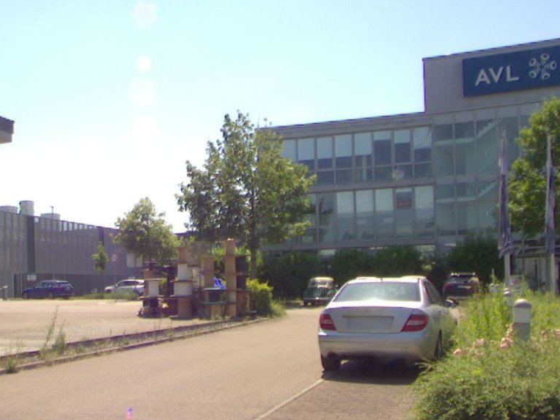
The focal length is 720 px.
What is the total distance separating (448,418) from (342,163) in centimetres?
4319

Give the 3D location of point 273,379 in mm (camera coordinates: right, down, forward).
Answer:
(-101, 2444, 10877)

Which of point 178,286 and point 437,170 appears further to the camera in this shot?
point 437,170

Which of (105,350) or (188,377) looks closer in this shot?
(188,377)

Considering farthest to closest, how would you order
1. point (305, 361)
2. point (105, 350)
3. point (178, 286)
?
point (178, 286) > point (105, 350) > point (305, 361)

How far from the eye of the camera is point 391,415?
8.05 m

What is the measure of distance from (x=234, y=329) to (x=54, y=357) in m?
10.6

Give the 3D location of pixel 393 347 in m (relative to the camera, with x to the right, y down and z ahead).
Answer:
(1.58, 1.89, 10.69)

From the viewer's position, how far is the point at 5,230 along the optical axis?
72.9 metres

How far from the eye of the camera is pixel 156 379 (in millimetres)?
10831

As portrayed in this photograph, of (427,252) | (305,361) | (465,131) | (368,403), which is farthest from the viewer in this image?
(465,131)

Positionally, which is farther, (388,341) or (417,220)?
(417,220)

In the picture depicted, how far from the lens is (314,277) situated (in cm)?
4487

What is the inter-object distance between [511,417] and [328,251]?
4309 centimetres

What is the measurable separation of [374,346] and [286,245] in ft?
126

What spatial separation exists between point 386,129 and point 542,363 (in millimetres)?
42746

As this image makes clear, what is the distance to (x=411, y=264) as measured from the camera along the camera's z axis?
44074mm

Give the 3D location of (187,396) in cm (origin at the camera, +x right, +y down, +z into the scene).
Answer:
(-117, 230, 908)

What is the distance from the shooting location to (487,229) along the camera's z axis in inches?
1939

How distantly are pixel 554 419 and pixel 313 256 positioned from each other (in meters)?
39.0

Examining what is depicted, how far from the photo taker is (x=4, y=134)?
16.7m

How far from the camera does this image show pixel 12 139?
669 inches

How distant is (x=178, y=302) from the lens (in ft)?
93.7
